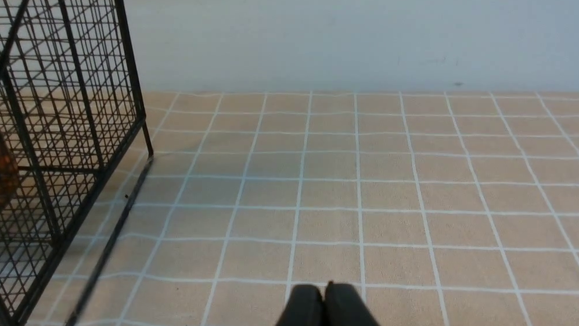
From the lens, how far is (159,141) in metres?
0.516

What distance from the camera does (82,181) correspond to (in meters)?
0.390

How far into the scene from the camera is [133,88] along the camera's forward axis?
46.8 cm

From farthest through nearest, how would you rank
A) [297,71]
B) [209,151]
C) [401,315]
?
[297,71] > [209,151] > [401,315]

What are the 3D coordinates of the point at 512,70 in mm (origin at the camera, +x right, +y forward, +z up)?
(243, 574, 101)

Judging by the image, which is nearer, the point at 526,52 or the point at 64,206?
the point at 64,206

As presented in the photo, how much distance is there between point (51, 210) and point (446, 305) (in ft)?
0.824

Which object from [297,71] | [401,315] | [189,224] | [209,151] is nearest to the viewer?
[401,315]

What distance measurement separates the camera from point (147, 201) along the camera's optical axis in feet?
1.418

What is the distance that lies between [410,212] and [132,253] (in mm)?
208

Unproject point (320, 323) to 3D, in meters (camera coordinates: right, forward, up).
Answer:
(0.006, 0.094, -0.029)

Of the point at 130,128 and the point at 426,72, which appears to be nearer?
the point at 130,128

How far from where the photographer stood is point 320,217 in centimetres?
40.4

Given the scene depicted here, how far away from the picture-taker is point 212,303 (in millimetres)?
333

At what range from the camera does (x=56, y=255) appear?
313 millimetres

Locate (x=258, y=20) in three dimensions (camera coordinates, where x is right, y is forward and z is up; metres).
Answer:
(-0.033, 0.566, 0.150)

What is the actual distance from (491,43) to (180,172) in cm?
35.1

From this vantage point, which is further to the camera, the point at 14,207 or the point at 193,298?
the point at 14,207

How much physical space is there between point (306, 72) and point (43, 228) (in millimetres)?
318

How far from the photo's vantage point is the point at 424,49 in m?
0.569

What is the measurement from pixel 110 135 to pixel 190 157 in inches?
2.93

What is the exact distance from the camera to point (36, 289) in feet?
0.936

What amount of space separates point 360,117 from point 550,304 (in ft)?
0.914
